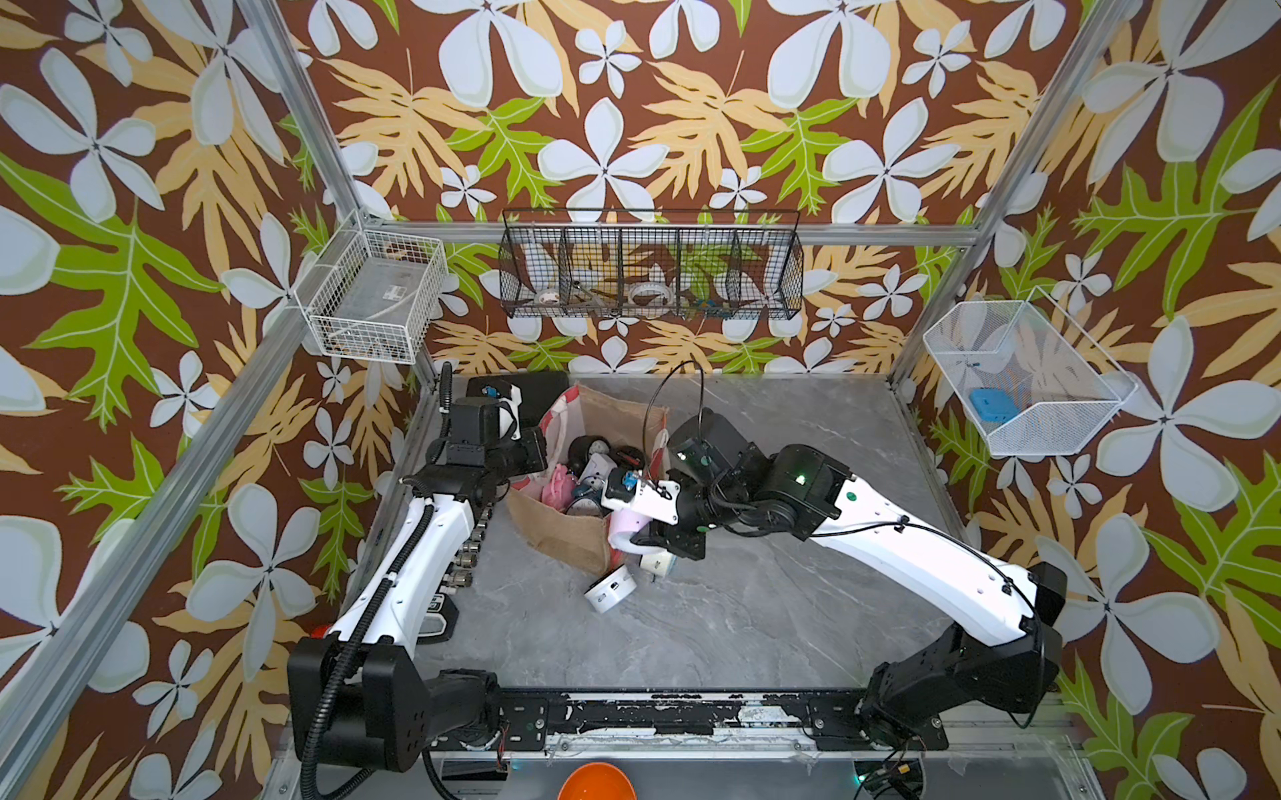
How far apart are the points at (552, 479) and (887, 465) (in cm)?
72.6
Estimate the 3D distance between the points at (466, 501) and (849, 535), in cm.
40.1
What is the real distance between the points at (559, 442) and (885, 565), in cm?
60.0
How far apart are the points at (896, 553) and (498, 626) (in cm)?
67.7
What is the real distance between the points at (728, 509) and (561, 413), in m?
0.425
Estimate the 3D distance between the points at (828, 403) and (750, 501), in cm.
79.4
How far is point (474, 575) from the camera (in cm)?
90.7
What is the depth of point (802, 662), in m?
0.820
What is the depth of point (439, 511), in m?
0.536
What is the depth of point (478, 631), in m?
0.845
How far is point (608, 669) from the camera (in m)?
0.814
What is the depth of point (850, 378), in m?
1.259
